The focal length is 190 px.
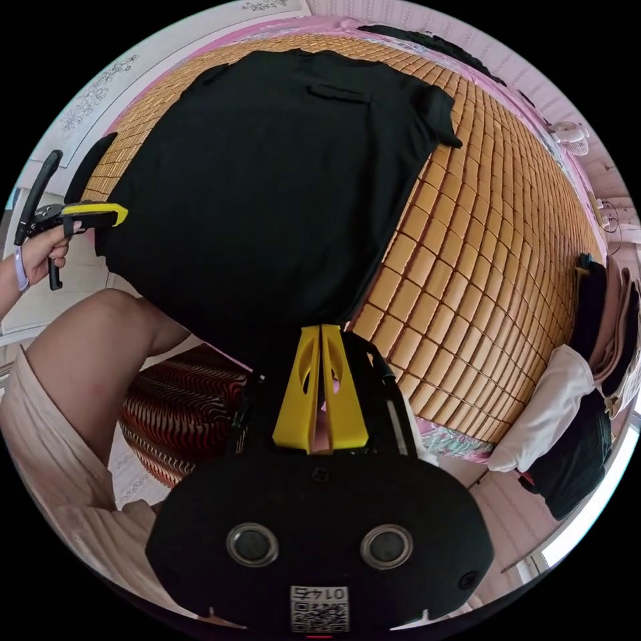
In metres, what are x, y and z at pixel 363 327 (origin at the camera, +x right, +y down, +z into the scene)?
(0.044, 0.007, 0.186)

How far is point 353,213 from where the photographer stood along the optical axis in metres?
0.171

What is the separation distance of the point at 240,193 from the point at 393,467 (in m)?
0.253

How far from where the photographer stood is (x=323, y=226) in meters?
0.174

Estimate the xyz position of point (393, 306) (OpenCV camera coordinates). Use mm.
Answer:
(75, -15, 183)

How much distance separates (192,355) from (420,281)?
0.622 m

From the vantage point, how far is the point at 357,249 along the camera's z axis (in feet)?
0.570

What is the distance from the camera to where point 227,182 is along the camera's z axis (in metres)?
0.170

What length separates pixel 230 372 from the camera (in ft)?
1.390

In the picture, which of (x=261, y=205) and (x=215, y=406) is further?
(x=215, y=406)

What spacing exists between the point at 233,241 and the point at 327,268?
4.16 inches

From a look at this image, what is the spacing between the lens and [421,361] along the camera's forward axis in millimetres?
185

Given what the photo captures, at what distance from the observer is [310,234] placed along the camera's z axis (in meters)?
0.176

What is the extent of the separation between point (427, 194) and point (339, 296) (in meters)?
0.165

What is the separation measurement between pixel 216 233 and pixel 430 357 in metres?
0.275

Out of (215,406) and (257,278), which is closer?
(257,278)

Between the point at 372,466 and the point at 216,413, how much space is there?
1.127ft

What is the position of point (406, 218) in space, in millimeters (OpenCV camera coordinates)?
(93, -111, 175)

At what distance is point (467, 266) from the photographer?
0.175 meters

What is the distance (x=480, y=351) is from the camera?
0.593 feet
